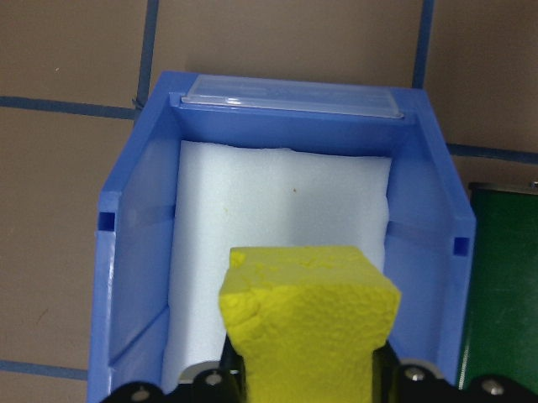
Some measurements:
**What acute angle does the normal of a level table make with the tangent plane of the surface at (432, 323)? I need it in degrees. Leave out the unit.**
0

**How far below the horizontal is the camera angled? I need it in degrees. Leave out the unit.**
88

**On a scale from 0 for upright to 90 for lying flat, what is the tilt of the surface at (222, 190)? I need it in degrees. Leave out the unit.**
89

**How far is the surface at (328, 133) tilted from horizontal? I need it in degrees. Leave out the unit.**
64

